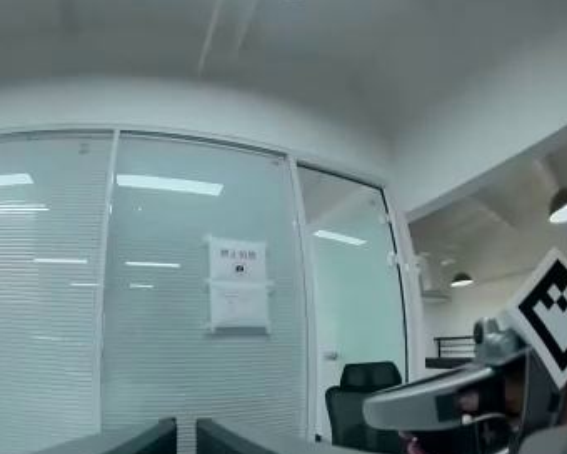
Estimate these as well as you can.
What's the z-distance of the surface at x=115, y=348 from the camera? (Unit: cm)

87.0 cm.

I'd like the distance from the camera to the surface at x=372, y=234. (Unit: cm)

219.4 cm.

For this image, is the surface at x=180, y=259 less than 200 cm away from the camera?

Yes.

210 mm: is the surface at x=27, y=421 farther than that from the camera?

Yes.

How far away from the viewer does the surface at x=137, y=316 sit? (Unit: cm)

98.5 cm.

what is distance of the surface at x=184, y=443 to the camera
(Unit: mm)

840 mm.

